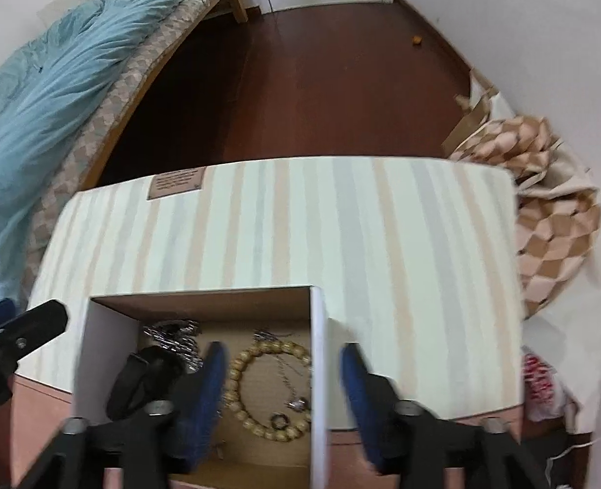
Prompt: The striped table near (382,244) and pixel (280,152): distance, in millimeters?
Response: About 772mm.

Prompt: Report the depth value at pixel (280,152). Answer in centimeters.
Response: About 94.6cm.

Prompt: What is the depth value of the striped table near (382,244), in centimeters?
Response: About 24.6cm.

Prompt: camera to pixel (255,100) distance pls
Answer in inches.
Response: About 44.0in.

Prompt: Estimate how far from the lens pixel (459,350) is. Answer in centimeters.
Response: About 19.6cm.

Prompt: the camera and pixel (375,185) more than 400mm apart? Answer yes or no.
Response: No.

